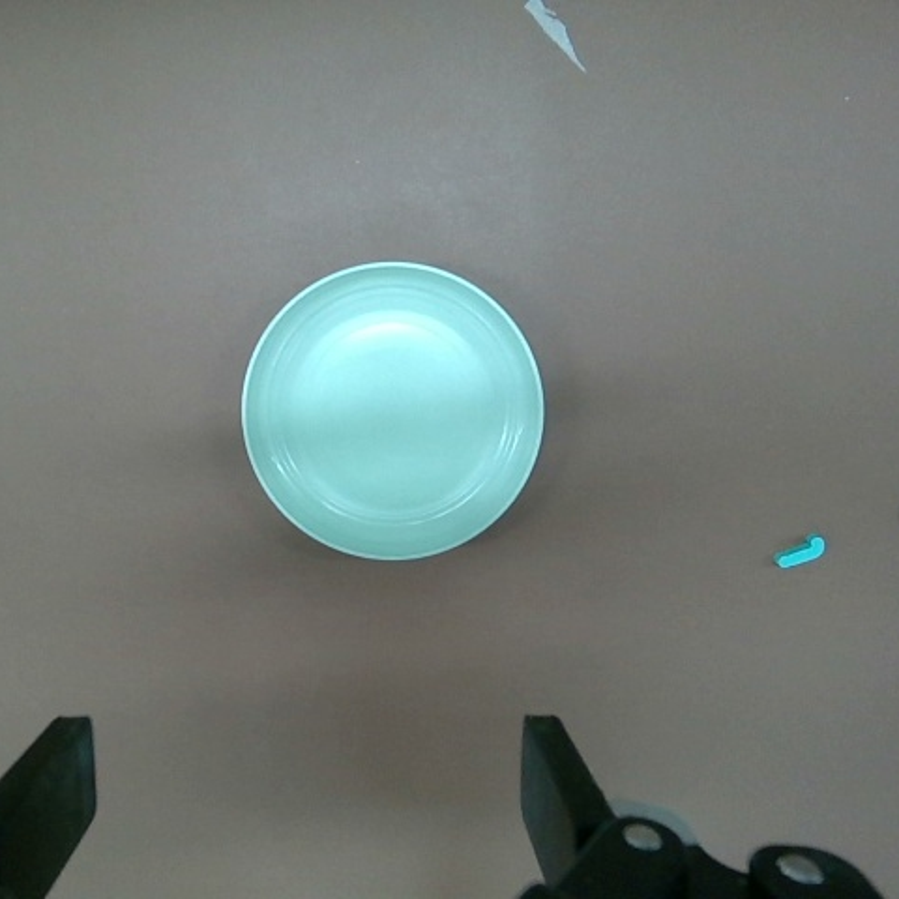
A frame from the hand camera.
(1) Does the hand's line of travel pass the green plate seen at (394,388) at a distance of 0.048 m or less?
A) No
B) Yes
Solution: A
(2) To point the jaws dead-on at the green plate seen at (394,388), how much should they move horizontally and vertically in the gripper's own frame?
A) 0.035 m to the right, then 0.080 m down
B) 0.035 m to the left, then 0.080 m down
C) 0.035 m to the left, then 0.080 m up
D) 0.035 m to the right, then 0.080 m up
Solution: D
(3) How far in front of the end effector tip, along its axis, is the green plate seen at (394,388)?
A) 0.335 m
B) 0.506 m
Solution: A
